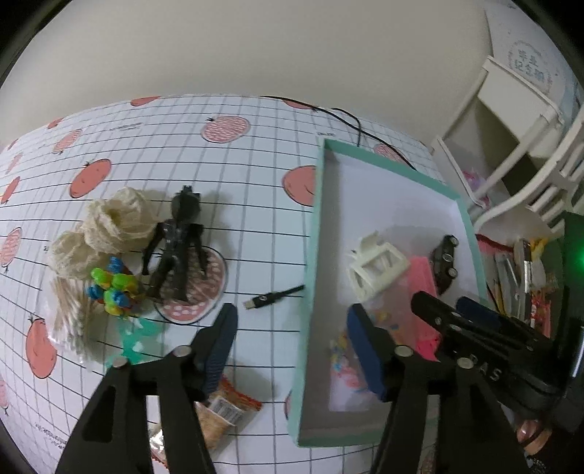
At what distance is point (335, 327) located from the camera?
17.4 centimetres

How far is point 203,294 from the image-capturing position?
0.168 meters

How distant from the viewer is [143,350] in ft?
0.448

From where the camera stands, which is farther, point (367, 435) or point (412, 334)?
point (412, 334)

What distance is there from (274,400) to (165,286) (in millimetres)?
126

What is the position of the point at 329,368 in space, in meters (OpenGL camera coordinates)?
(0.030, -0.092, -0.159)

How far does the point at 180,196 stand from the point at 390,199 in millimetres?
228

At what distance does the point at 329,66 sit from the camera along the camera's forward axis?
0.306 m

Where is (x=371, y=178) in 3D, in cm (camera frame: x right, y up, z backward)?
(10.0, 9.2, -25.9)

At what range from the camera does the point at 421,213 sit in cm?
25.3

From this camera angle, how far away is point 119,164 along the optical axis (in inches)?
8.13

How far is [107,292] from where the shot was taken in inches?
4.43

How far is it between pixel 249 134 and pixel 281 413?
30.8 centimetres

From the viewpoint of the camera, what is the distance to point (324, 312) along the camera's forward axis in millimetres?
178

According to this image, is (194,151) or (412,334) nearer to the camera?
(412,334)

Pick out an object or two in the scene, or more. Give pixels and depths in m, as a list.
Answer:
- snack wrapper [222,405]: 0.114 m

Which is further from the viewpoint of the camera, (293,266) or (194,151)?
(194,151)

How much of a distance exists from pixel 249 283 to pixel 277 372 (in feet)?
0.249
